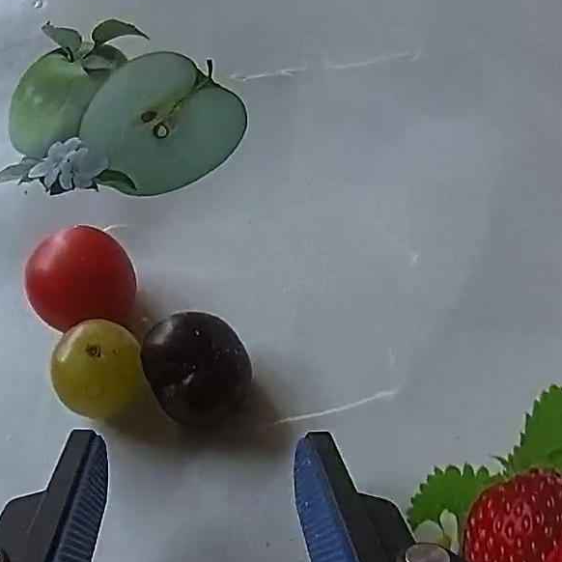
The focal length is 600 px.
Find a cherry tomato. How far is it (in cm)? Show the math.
Pixel: (82, 276)
Edge pixels: (25, 285), (133, 268)
Apparent span = √((133 − 25)² + (285 − 268)²) = 109 px
Real span ≈ 3.0 cm
Distance from the camera = focal length × real span / apparent span = 600 × 3.0 / 109 = 16.5 cm
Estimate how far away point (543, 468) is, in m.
0.120
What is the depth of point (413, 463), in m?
0.130
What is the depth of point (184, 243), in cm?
17.7
